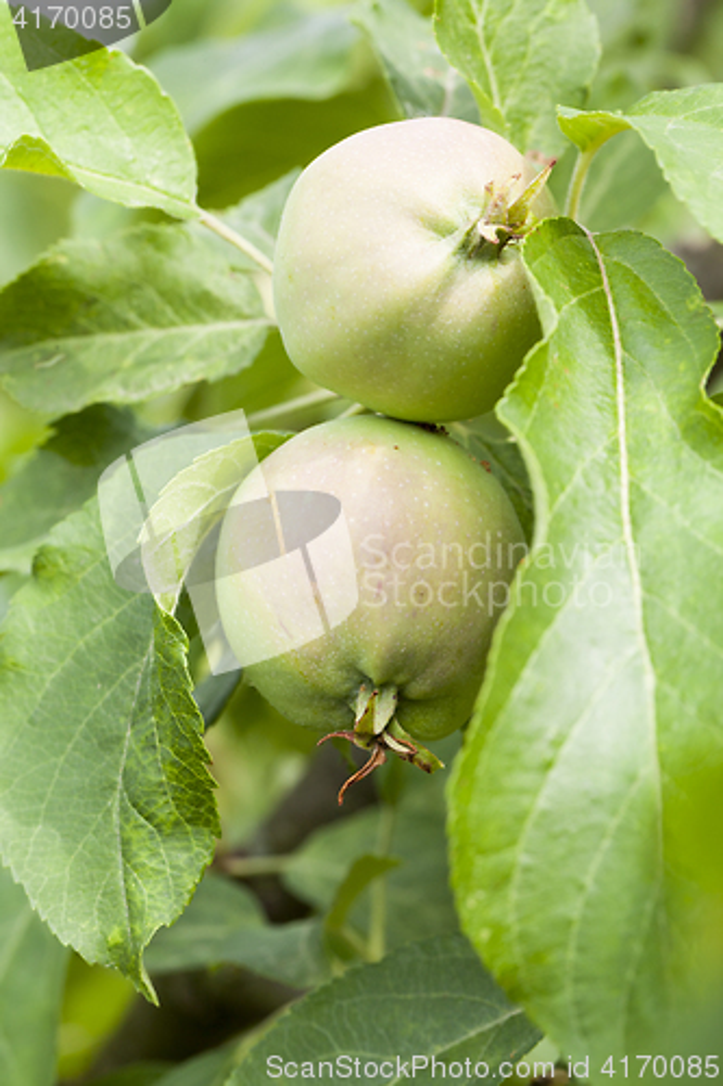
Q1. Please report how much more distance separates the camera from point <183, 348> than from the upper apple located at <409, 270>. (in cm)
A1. 6.8 cm.

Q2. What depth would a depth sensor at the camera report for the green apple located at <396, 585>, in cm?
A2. 20.0 cm.

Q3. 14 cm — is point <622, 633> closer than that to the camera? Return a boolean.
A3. False

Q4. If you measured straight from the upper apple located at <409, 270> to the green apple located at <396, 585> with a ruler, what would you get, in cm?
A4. 4.5 cm.

